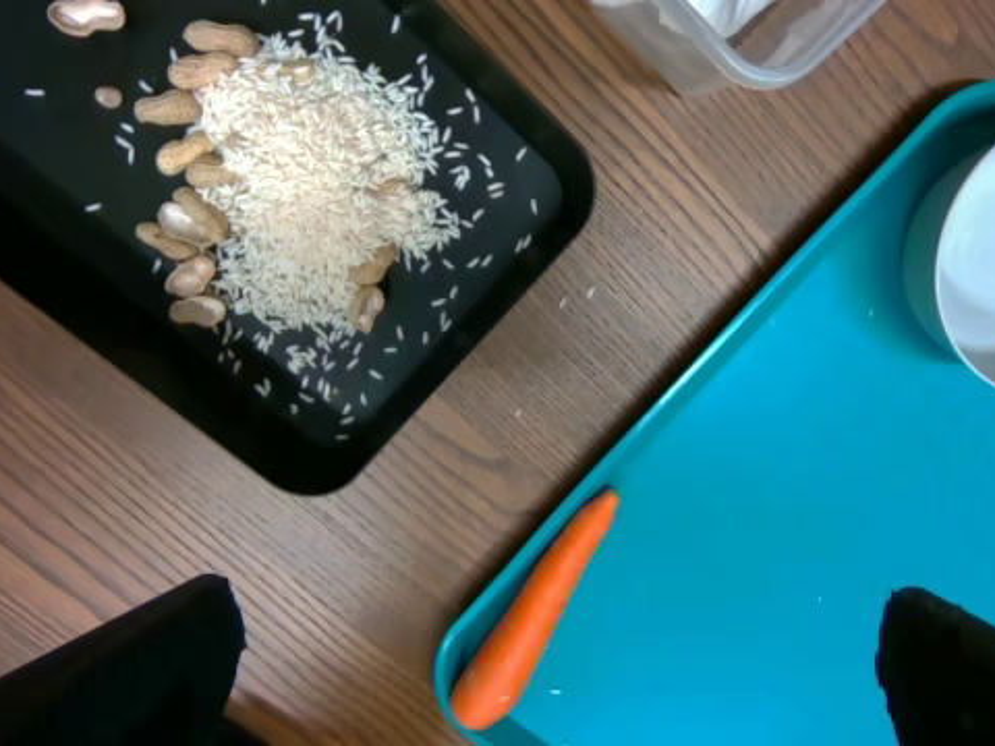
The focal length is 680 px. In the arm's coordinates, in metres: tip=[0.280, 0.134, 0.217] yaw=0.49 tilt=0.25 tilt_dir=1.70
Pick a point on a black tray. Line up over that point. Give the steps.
Black tray: pixel (9, 154)
Going straight down, the gripper lands at: (515, 341)
Offset right in the picture ≈ -0.209 m
Offset up in the picture ≈ 0.081 m
Picture right, in the arm's axes = (cos(yaw), sin(yaw)) = (cos(0.49), sin(0.49)) = (0.882, 0.471)
Picture up, in the arm's axes = (-sin(yaw), cos(yaw)) = (-0.471, 0.882)
Move = offset right × picture right + offset up × picture up = -0.209 × (0.882, 0.471) + 0.081 × (-0.471, 0.882) = (-0.222, -0.027) m
Goal = tip + move = (0.280, 0.134) + (-0.222, -0.027) = (0.058, 0.107) m
Distance to move = √((-0.222)² + (-0.027)²) = 0.224 m
Lined up already (within 0.02 m)? 0.224 ≥ 0.02, so no
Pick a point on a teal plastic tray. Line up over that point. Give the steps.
Teal plastic tray: pixel (830, 473)
Going straight down, the gripper lands at: (515, 341)
Offset right in the picture ≈ 0.158 m
Offset up in the picture ≈ -0.069 m
Picture right, in the arm's axes = (cos(yaw), sin(yaw)) = (cos(0.49), sin(0.49)) = (0.882, 0.471)
Picture up, in the arm's axes = (-sin(yaw), cos(yaw)) = (-0.471, 0.882)
Move = offset right × picture right + offset up × picture up = 0.158 × (0.882, 0.471) + (-0.069) × (-0.471, 0.882) = (0.172, 0.014) m
Goal = tip + move = (0.280, 0.134) + (0.172, 0.014) = (0.452, 0.148) m
Distance to move = √(0.172² + 0.014²) = 0.173 m
Lined up already (within 0.02 m)? 0.173 ≥ 0.02, so no
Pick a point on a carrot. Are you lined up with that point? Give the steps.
Carrot: pixel (492, 682)
Going straight down, the gripper lands at: (515, 341)
Offset right in the picture ≈ -0.013 m
Offset up in the picture ≈ -0.160 m
Picture right, in the arm's axes = (cos(yaw), sin(yaw)) = (cos(0.49), sin(0.49)) = (0.882, 0.471)
Picture up, in the arm's axes = (-sin(yaw), cos(yaw)) = (-0.471, 0.882)
Move = offset right × picture right + offset up × picture up = -0.013 × (0.882, 0.471) + (-0.160) × (-0.471, 0.882) = (0.064, -0.147) m
Goal = tip + move = (0.280, 0.134) + (0.064, -0.147) = (0.344, -0.013) m
Distance to move = √(0.064² + (-0.147)²) = 0.160 m
Lined up (within 0.02 m)? 0.160 ≥ 0.02, so no
